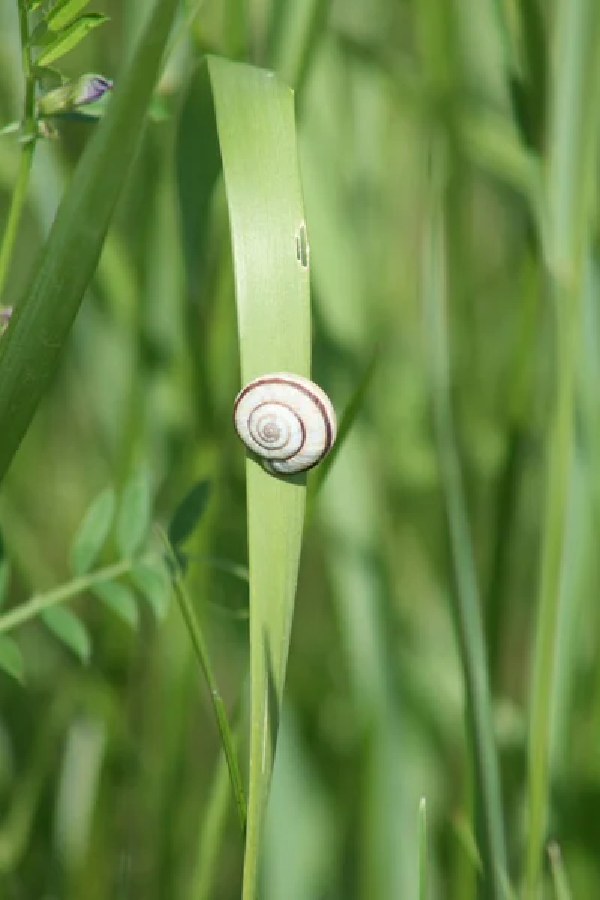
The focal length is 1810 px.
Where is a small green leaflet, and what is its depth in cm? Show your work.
Position in the image: (134, 515)
Edge pixels: (126, 557), (141, 471)
Span in the image = √((141 − 126)² + (557 − 471)²) = 87 px
Real span ≈ 1.5 cm
Depth = focal length × real span ÷ span in the image = 1810 × 1.5 ÷ 87 = 31.2 cm
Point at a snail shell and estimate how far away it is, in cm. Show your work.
Position in the image: (285, 422)
Edge pixels: (248, 384), (321, 458)
Span in the image = √((321 − 248)² + (458 − 384)²) = 104 px
Real span ≈ 1.6 cm
Depth = focal length × real span ÷ span in the image = 1810 × 1.6 ÷ 104 = 27.8 cm
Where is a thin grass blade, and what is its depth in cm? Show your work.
Position in the image: (459, 537)
Edge pixels: (435, 147), (495, 897)
Span in the image = √((495 − 435)² + (897 − 147)²) = 752 px
Real span ≈ 12.5 cm
Depth = focal length × real span ÷ span in the image = 1810 × 12.5 ÷ 752 = 30.1 cm
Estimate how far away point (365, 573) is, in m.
0.382
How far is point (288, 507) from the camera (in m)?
0.258
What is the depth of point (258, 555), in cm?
25.1
